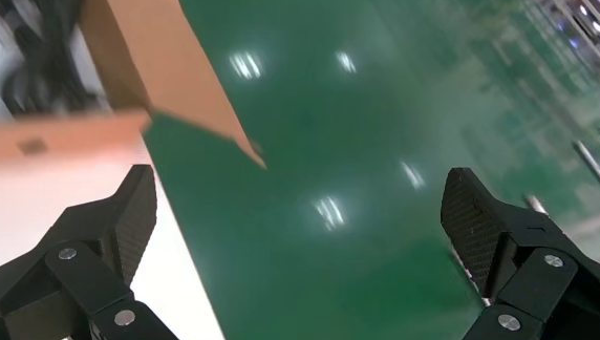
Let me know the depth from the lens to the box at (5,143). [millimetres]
approx. 308 millimetres
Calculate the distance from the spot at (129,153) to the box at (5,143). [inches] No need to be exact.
approx. 4 inches
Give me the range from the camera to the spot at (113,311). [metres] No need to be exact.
approx. 0.08 metres
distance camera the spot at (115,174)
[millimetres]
approx. 381 millimetres
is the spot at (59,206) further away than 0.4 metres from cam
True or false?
false
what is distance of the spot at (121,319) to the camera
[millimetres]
approx. 80 millimetres
